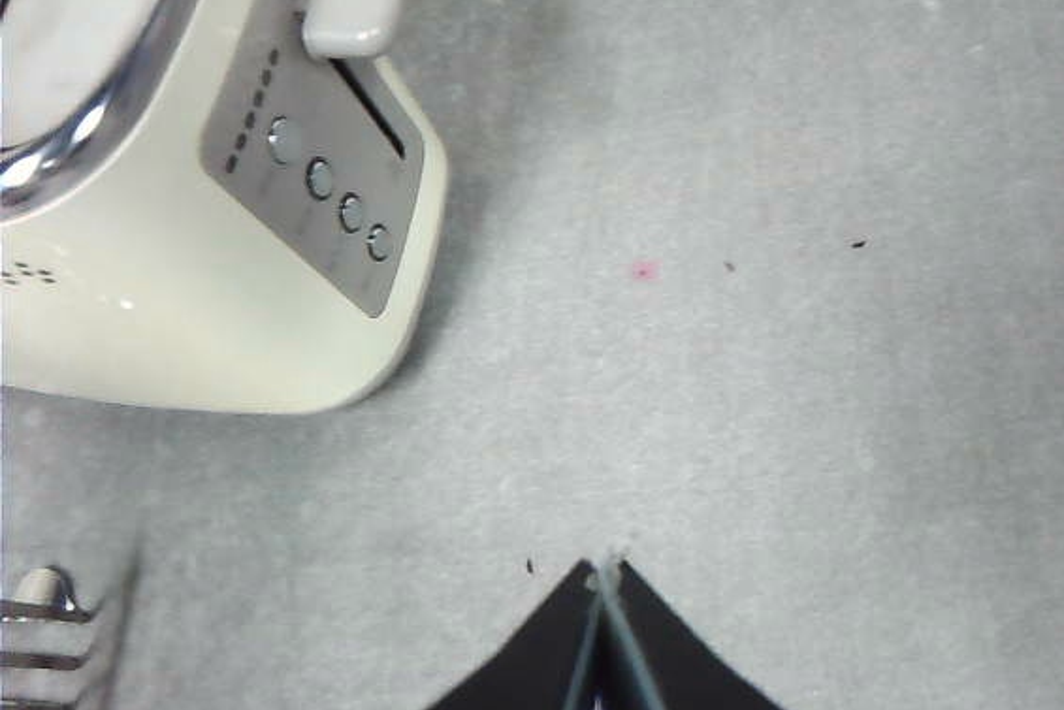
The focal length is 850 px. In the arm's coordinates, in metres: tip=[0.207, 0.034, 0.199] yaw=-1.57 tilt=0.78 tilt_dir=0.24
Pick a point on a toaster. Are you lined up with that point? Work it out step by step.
Toaster: at (208, 245)
Going straight down, the gripper lands at: (731, 675)
Offset right in the image: about -0.134 m
Offset up in the image: about 0.110 m
Image right, in the arm's axes = (cos(yaw), sin(yaw)) = (cos(-1.57), sin(-1.57)) = (0.001, -1.000)
Image up, in the arm's axes = (-sin(yaw), cos(yaw)) = (1.000, 0.001)
Move = offset right * image right + offset up * image up = -0.134 * (0.001, -1.000) + 0.110 * (1.000, 0.001) = (0.110, 0.134) m
Target = tip + move = (0.207, 0.034) + (0.110, 0.134) = (0.317, 0.168) m
Distance to move = sqrt(0.110^2 + 0.134^2) = 0.173 m
Lined up (within 0.02 m)? 0.173 >= 0.02, so no
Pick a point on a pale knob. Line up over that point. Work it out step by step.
Pale knob: at (351, 14)
Going straight down, the gripper lands at: (731, 675)
Offset right in the image: about -0.093 m
Offset up in the image: about 0.179 m
Image right, in the arm's axes = (cos(yaw), sin(yaw)) = (cos(-1.57), sin(-1.57)) = (0.001, -1.000)
Image up, in the arm's axes = (-sin(yaw), cos(yaw)) = (1.000, 0.001)
Move = offset right * image right + offset up * image up = -0.093 * (0.001, -1.000) + 0.179 * (1.000, 0.001) = (0.179, 0.093) m
Target = tip + move = (0.207, 0.034) + (0.179, 0.093) = (0.386, 0.127) m
Distance to move = sqrt(0.179^2 + 0.093^2) = 0.202 m
Lined up before moving (within 0.02 m)? 0.202 >= 0.02, so no
